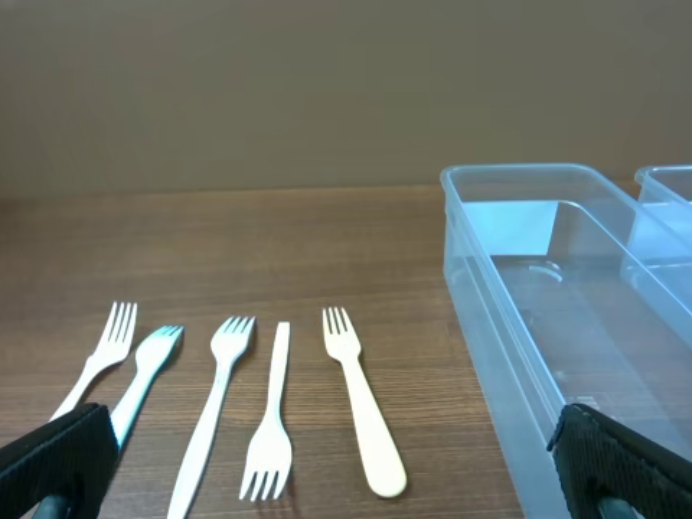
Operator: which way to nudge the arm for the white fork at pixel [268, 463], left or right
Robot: left
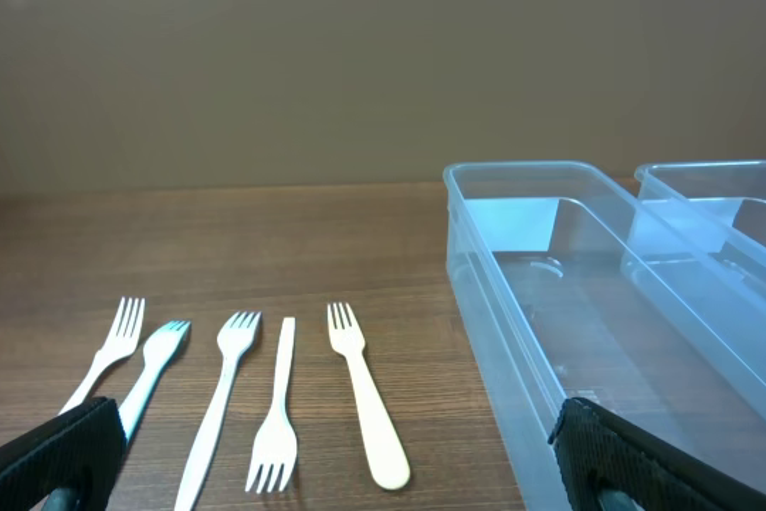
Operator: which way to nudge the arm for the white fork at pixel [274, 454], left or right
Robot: left
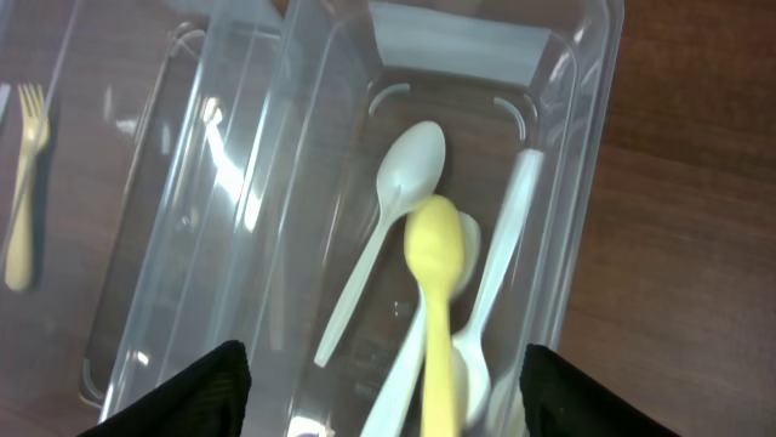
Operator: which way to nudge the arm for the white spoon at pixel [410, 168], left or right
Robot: right
